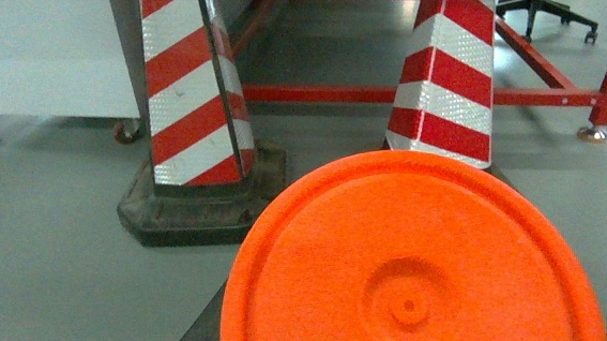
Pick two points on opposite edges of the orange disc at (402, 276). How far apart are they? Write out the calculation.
True span ≈ 5.3 cm
Opposite edges: (230, 276), (585, 276)
Span in pixels = 585 - 230 = 355 px
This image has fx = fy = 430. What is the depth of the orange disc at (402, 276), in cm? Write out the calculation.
Depth = focal length * true span / span in pixels = 430 * 5.3 / 355 = 6.4 cm
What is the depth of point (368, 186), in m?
0.067
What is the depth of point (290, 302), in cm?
6.5
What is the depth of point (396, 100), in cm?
104.8
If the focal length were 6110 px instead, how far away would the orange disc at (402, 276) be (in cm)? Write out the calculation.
Depth = focal length * true span / span in pixels = 6110 * 5.3 / 355 = 91.2 cm
